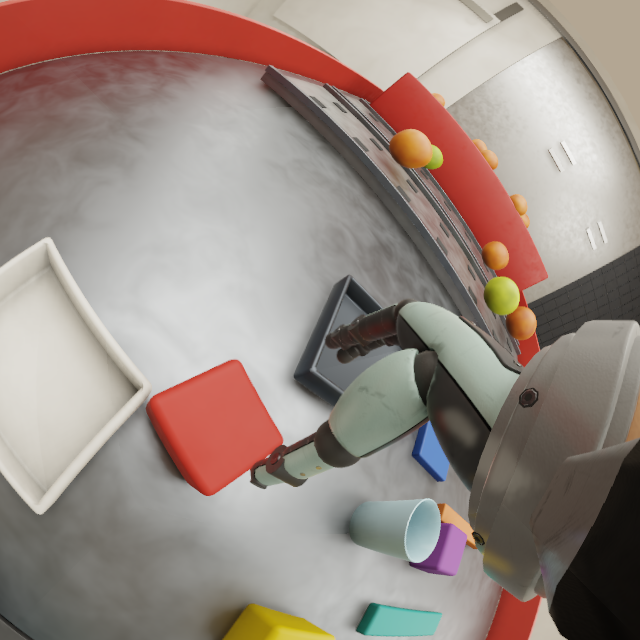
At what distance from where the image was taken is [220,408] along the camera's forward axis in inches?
6.08

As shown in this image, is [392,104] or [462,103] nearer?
[392,104]

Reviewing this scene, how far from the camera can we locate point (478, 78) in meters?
1.48

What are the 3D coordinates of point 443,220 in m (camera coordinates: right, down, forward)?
(0.427, -0.344, 0.834)

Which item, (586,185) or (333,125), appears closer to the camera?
(333,125)

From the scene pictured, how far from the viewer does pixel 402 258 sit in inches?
21.23

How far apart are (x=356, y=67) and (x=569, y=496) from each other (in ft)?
10.28

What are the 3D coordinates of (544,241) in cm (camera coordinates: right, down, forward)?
(234.8, -82.1, 208.9)

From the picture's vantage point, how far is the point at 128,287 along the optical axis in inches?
7.24

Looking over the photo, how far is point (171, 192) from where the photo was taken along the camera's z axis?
0.24m

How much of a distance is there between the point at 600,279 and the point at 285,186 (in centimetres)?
358.0

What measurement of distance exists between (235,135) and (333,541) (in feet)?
1.80

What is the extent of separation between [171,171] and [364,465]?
0.40m

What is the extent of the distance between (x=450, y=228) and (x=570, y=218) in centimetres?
241.0

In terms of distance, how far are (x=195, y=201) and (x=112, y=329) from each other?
0.17 m

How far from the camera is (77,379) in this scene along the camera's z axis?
131mm

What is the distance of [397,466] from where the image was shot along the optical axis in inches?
11.92

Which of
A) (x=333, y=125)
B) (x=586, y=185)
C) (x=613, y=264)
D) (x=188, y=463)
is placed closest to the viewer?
(x=188, y=463)

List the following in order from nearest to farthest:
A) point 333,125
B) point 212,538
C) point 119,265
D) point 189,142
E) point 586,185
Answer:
point 212,538
point 119,265
point 189,142
point 333,125
point 586,185

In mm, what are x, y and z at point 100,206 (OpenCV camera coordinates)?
(-206, -107, 182)

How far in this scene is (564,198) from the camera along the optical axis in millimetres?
1734

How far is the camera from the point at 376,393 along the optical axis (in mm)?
76

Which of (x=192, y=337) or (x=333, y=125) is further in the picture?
(x=333, y=125)
